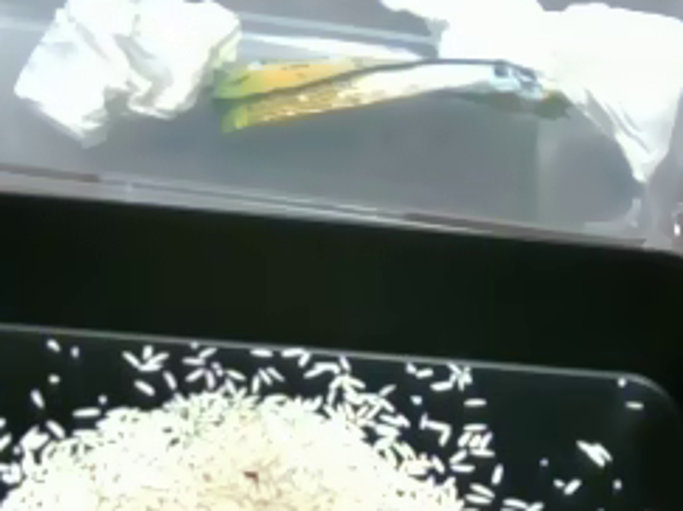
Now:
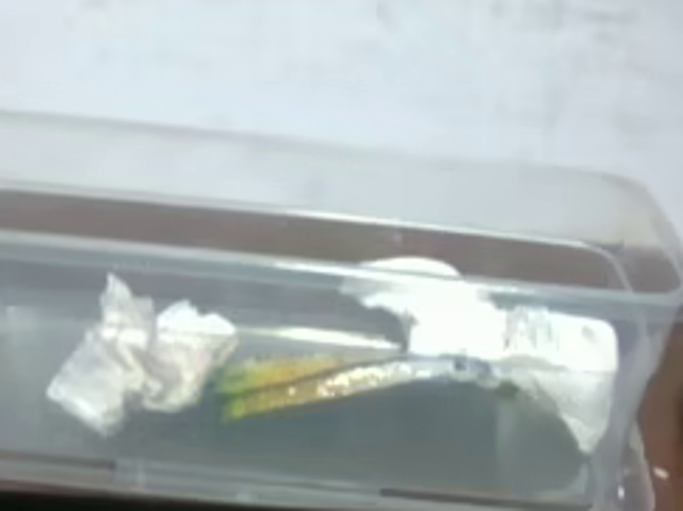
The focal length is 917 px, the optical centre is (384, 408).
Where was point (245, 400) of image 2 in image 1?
[249, 107]
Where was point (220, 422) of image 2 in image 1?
[220, 132]
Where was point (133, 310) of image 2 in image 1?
out of view
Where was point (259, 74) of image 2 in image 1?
out of view
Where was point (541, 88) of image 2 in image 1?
out of view
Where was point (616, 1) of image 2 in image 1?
out of view
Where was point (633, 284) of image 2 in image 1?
out of view
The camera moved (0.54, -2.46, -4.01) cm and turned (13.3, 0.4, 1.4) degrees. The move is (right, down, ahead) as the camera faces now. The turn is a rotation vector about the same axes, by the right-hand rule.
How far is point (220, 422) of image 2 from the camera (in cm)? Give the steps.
Match in image 1: (220, 132)
Lens distortion: small
Corrected for the turn = (220, 132) rotated by (-13.3, -0.4, -1.4) degrees = (216, 356)
Parallax in y = 356 - 422 = -66 px
Pixels from centre = 356 - 408 = -52 px
Depth = (focal length * move down - pixels from centre * move ahead) / parallax = (917 * (-2.46) - (-52) * (-4.01)) / (-66) = (-2255.82 - 208.52) / (-66) = -2464.34 / (-66) = 37.3 cm
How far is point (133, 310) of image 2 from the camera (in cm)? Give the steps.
Match in image 1: out of view, so can't triangulate
Depth by eye ≈ 33.6 cm
